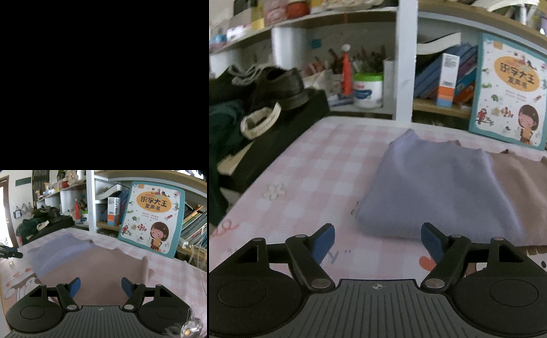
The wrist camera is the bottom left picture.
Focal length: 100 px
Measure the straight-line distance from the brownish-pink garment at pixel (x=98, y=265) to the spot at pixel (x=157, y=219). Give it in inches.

10.7

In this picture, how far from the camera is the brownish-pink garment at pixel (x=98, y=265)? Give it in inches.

10.0

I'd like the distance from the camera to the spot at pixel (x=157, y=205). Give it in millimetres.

279

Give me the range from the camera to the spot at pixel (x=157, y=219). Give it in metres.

0.293

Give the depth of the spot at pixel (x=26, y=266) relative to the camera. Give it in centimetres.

26.2

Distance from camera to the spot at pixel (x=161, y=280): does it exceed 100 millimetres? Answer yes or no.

yes

